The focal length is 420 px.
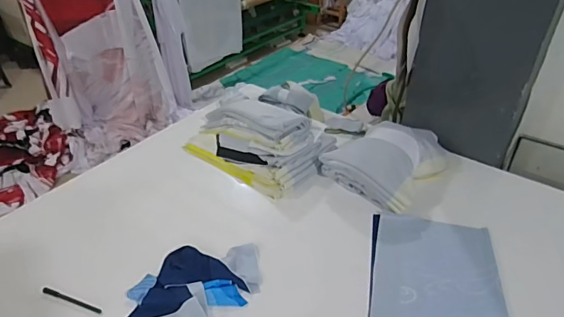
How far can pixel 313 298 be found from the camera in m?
0.888

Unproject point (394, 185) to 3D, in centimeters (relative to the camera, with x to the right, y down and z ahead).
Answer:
(29.2, 7.0, 108.2)

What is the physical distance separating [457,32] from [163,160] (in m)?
0.945

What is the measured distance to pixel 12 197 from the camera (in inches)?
97.21

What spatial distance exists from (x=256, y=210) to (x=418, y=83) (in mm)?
669

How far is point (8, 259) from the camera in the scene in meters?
0.959

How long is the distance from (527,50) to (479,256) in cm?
56.3

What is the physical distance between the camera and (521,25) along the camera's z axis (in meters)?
1.093

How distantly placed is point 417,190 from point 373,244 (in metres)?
0.227

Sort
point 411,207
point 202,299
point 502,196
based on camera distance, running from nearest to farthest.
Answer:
point 202,299 → point 411,207 → point 502,196

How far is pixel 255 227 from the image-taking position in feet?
3.514

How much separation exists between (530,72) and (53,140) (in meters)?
2.573

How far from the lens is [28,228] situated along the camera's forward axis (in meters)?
1.034

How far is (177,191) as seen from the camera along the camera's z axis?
1.202 metres

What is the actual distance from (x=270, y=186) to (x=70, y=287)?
531 mm

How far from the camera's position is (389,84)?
163.6 cm

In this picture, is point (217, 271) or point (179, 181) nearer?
point (217, 271)

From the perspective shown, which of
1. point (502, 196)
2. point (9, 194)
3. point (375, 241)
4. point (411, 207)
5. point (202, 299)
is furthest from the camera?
point (9, 194)

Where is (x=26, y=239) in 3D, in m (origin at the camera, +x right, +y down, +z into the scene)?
(-0.603, 0.192, 1.007)

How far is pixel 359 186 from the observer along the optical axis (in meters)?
1.145

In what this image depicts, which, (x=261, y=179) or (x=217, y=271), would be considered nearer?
(x=217, y=271)

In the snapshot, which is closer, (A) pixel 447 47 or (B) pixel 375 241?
(B) pixel 375 241

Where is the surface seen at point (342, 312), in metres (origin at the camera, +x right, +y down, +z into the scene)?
(0.126, 0.318, 0.856)
